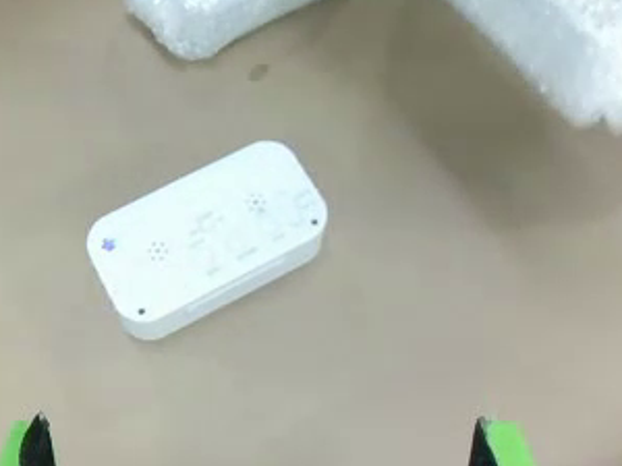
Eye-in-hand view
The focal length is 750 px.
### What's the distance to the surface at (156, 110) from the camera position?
50.5 cm.

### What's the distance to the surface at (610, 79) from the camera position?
31.4 cm.

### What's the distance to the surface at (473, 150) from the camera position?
51.9 cm.

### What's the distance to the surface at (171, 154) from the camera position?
49.4 cm.

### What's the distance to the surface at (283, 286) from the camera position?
47.0 cm.

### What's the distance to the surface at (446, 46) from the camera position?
54.9 cm.

